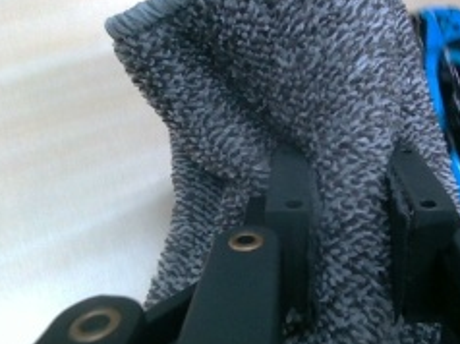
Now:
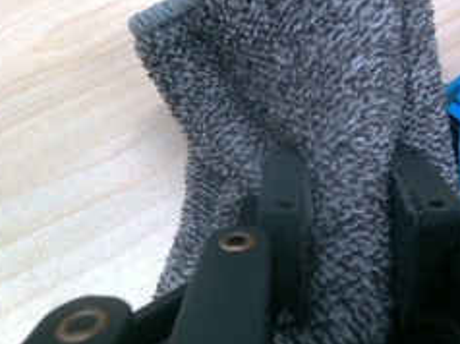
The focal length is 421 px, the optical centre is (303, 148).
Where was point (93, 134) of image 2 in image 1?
hidden
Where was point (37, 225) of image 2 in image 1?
hidden
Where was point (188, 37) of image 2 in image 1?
moved
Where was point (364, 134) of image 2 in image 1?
moved
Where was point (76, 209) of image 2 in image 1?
hidden
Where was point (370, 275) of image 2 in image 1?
moved
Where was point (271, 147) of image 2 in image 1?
moved
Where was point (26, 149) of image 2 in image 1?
hidden
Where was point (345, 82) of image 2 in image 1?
moved
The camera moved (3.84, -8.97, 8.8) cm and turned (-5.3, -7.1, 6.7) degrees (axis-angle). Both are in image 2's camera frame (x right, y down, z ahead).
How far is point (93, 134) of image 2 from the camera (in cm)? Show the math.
Same point in image 1: hidden, so can't triangulate
Estimated depth ≈ 13.5 cm
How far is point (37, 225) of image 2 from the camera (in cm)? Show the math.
Same point in image 1: hidden, so can't triangulate
Estimated depth ≈ 12.3 cm
